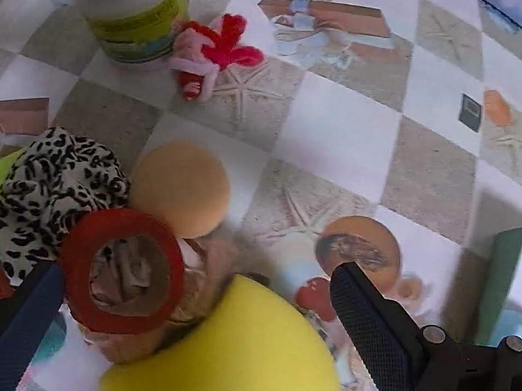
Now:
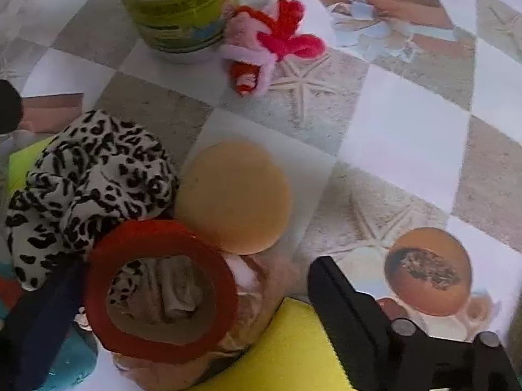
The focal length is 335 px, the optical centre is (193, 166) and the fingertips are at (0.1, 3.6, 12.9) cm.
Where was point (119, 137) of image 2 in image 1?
[76, 149]
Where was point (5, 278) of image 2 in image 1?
out of view
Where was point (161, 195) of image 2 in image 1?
[121, 193]
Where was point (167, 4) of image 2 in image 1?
[123, 22]
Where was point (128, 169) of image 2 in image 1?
[92, 172]
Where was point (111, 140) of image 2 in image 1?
[72, 151]
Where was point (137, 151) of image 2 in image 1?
[95, 160]
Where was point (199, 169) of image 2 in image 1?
[150, 166]
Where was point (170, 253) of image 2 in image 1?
[129, 238]
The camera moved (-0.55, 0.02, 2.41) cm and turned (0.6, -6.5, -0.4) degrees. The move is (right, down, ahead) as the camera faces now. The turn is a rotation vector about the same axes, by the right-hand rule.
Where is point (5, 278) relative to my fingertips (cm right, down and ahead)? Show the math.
Match in image 1: out of view, so can't triangulate
Depth: about 12.6 cm
Right of the camera: about -8.4 cm
Down from the camera: about 5.0 cm
From the fingertips = (right, down, depth) - fingertips = (-8.4, 5.0, 12.6) - (0.1, 3.6, 12.9) = (-8.5, 1.4, -0.3) cm
Between the fingers? no
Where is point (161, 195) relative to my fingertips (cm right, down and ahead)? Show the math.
Match in image 1: (121, 193)
Lens distortion: small
With the camera's turn undone = (121, 193) rotated by (-0.6, 6.5, 0.4) degrees = (160, 196)
Shift in x = 160 - 161 = -1 px, too small to triangulate
Depth: about 12.8 cm
Right of the camera = (x - centre x) * depth / focal length = (161 - 193) * 12.8 / 335 = -1.2 cm
Down from the camera = (y - centre y) * depth / focal length = (195 - 166) * 12.8 / 335 = 1.1 cm
From the fingertips = (right, down, depth) - fingertips = (-1.2, 1.1, 12.8) - (0.1, 3.6, 12.9) = (-1.3, -2.5, -0.1) cm
Between the fingers? no
